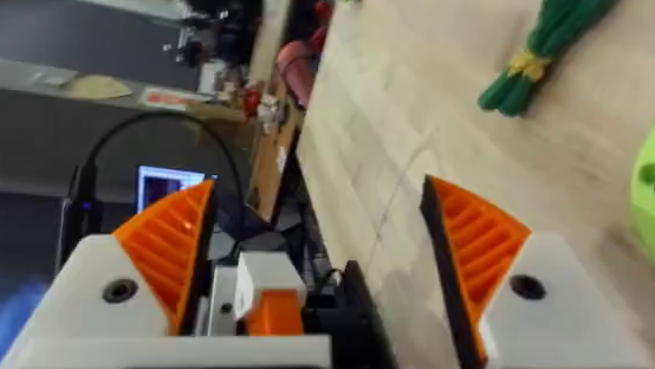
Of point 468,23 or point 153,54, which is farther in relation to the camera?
point 153,54

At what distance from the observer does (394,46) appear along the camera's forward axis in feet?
1.736

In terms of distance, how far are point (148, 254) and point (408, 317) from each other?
34.7cm

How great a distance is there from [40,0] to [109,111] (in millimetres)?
1830

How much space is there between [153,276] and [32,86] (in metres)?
3.690

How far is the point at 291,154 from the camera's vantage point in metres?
1.441

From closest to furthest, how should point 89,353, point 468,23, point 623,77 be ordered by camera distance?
point 89,353 < point 623,77 < point 468,23

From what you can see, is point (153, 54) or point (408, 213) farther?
point (153, 54)

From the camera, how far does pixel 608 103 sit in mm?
250

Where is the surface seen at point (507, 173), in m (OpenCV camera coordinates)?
(0.131, -0.008, 0.320)

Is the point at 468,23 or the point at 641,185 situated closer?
the point at 641,185

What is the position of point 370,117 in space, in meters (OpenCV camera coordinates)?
(0.057, -0.089, 0.573)

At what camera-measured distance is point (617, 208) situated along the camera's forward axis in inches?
9.43

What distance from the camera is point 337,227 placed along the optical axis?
641 millimetres

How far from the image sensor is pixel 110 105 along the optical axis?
3058 mm

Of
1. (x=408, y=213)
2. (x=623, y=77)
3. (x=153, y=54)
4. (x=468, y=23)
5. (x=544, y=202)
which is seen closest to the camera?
(x=623, y=77)

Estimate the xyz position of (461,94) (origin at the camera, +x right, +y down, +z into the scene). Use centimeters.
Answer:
(11.8, -8.0, 38.3)

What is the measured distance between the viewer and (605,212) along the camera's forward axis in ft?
0.806

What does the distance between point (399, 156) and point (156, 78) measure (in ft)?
13.257

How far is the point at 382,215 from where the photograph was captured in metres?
0.506

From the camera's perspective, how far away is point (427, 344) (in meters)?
0.395

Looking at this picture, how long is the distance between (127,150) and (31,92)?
2.577 feet

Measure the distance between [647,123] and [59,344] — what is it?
0.886ft
